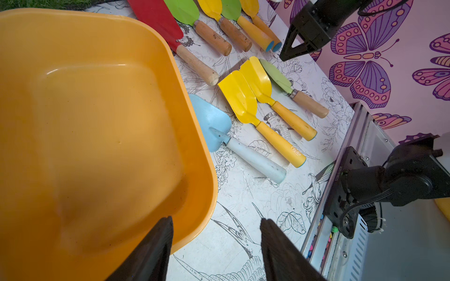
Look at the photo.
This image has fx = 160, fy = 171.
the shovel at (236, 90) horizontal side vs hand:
Right
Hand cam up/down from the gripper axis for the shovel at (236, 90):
Up
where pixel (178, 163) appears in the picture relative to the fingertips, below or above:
Above
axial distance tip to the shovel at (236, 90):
22.4 cm
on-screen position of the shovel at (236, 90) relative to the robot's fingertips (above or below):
Above
